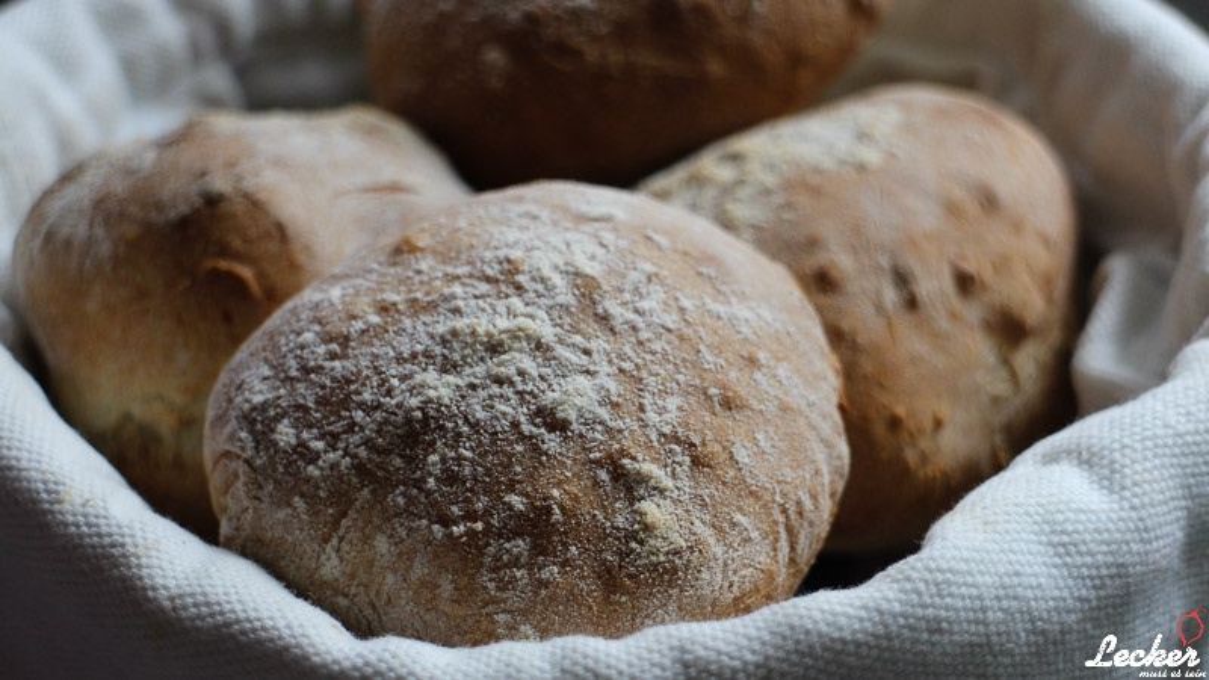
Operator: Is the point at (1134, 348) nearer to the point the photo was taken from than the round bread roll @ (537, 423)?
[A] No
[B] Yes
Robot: A
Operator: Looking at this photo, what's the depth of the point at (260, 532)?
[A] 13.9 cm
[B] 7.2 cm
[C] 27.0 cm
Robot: C
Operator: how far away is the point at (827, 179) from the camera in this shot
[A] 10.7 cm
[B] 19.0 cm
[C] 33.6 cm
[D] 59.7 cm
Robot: C
